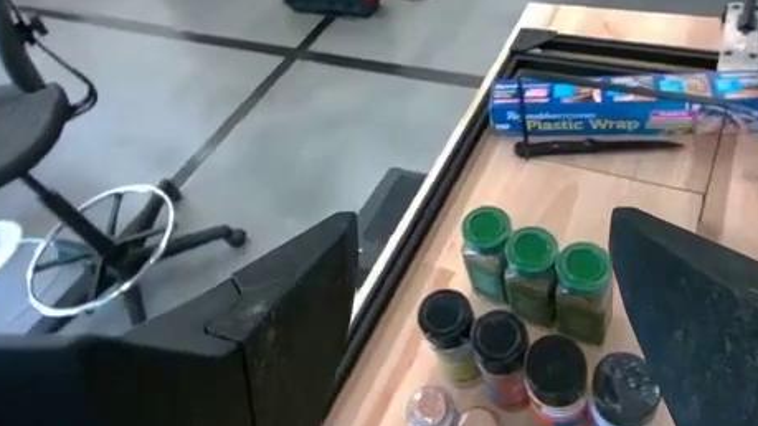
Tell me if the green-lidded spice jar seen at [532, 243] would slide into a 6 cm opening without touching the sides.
yes

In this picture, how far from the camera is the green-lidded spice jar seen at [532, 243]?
452 mm

